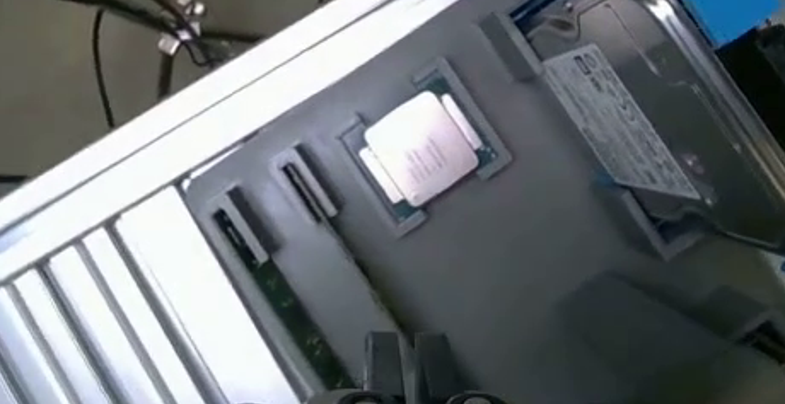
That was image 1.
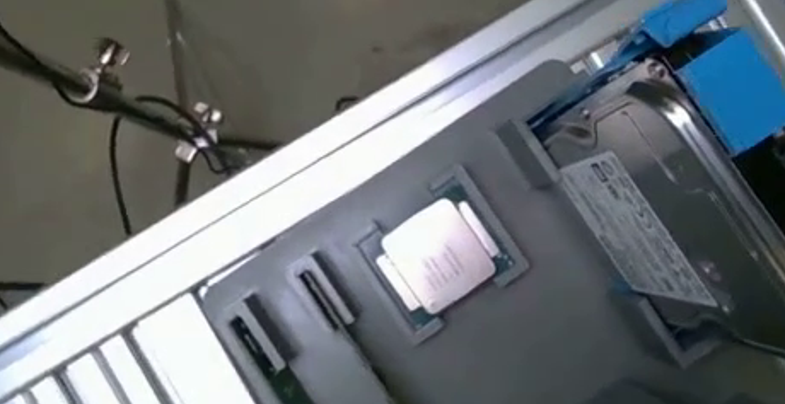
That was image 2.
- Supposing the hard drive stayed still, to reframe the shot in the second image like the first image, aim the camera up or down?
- down
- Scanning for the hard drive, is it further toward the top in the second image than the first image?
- no
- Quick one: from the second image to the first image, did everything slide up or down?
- up
